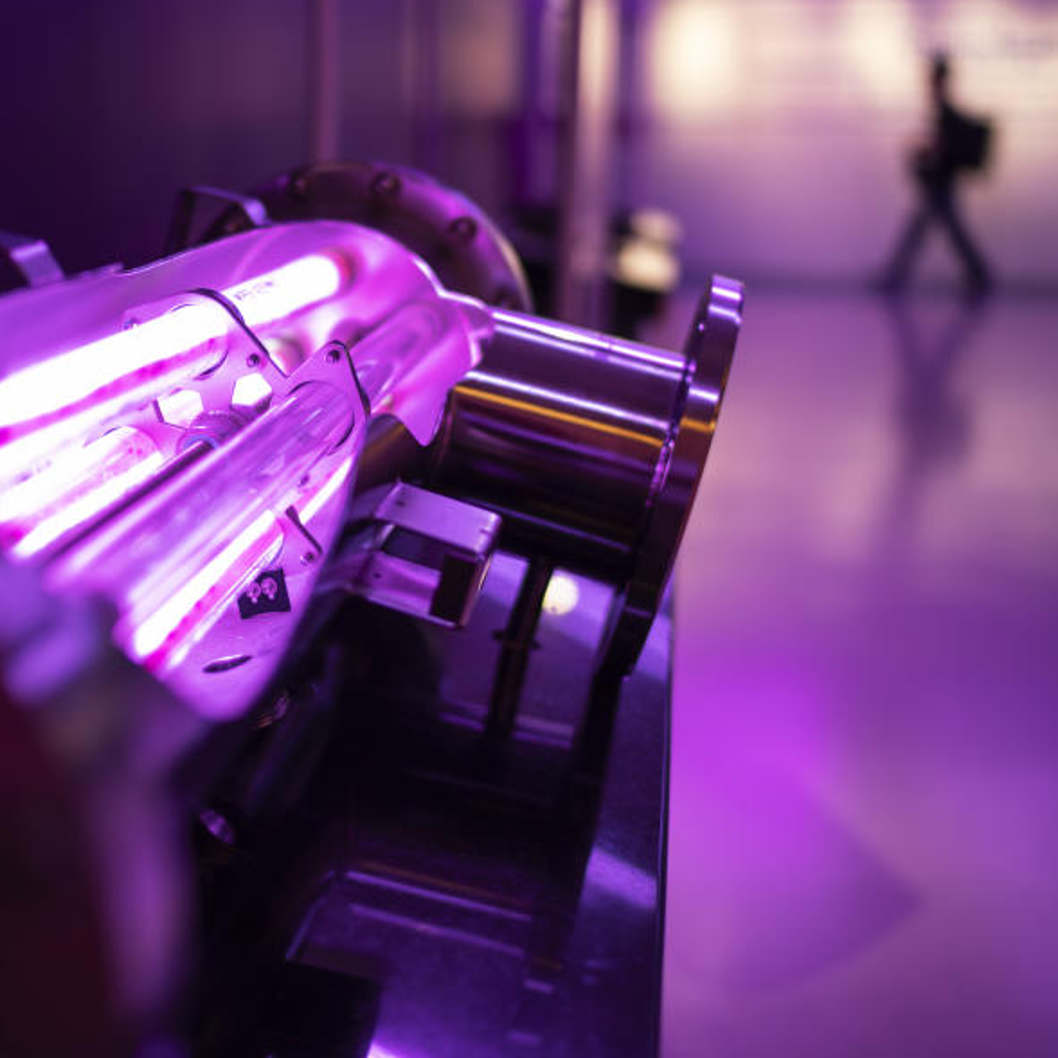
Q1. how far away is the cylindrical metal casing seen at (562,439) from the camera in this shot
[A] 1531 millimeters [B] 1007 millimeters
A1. B

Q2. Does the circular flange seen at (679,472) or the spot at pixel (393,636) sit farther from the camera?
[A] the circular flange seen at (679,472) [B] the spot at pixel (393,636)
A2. B

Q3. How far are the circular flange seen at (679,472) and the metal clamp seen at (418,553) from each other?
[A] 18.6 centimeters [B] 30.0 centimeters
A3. A

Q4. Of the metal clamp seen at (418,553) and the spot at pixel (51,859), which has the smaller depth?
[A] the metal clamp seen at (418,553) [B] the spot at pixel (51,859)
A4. B

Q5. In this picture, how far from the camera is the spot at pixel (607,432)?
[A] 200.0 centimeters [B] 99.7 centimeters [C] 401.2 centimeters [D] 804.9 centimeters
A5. B

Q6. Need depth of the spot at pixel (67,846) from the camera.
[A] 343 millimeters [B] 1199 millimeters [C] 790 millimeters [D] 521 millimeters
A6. D

